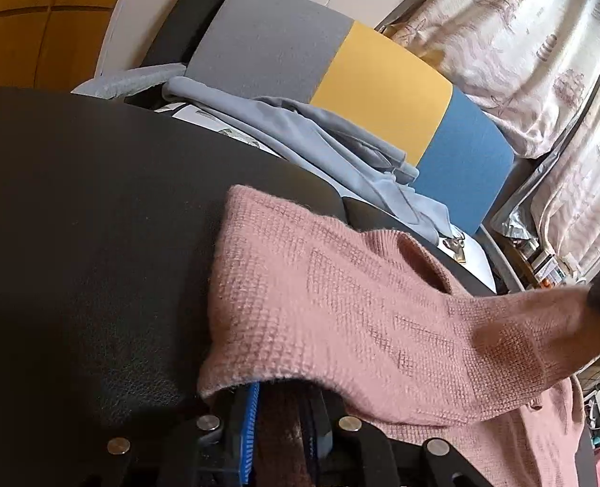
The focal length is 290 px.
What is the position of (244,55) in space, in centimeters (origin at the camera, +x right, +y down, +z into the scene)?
(-14.3, -55.2, 70.4)

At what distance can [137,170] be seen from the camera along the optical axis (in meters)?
0.200

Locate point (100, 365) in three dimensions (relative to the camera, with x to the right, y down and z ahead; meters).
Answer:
(-0.080, 0.046, 0.089)

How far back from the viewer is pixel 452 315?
0.217m

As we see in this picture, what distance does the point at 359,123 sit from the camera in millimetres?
799

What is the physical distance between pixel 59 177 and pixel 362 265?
0.229m

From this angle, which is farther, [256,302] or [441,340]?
[441,340]

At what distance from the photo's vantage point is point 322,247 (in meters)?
0.177

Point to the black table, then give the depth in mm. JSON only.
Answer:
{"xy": [46, 243], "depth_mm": 115}

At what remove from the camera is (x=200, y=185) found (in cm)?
22.1

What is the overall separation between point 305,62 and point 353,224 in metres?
0.651

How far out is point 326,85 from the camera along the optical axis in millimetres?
752

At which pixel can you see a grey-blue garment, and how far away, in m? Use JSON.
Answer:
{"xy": [331, 144], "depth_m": 0.693}

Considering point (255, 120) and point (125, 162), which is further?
point (255, 120)

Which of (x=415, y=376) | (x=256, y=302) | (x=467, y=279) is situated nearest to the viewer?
(x=256, y=302)

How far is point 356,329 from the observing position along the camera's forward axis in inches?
5.58

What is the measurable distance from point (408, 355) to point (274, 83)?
0.801 m

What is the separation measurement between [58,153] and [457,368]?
349 millimetres

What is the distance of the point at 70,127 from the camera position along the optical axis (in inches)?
8.24
